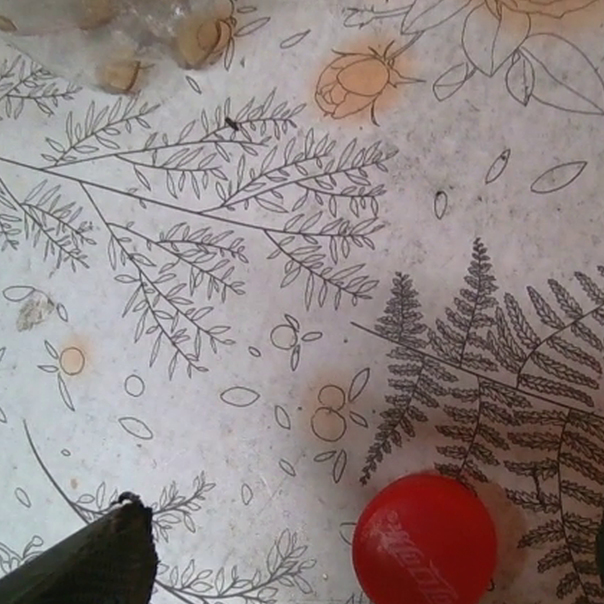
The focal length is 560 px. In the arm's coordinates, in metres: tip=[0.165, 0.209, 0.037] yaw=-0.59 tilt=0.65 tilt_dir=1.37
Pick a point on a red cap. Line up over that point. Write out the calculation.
Red cap: at (426, 545)
Where the gripper would land: (406, 509)
Error right in the image ≈ 0.004 m
Error up in the image ≈ -0.007 m
Image right, in the arm's axes = (cos(yaw), sin(yaw)) = (cos(-0.59), sin(-0.59)) = (0.831, -0.556)
Image up, in the arm's axes = (-sin(yaw), cos(yaw)) = (0.556, 0.831)
Move = error right * image right + error up * image up = 0.004 * (0.831, -0.556) + (-0.007) * (0.556, 0.831) = (-0.001, -0.008) m
Target = tip + move = (0.165, 0.209) + (-0.001, -0.008) = (0.164, 0.201) m
Distance to move = sqrt((-0.001)^2 + (-0.008)^2) = 0.008 m
Lined up before the move (within 0.02 m)? 0.008 < 0.02, so yes
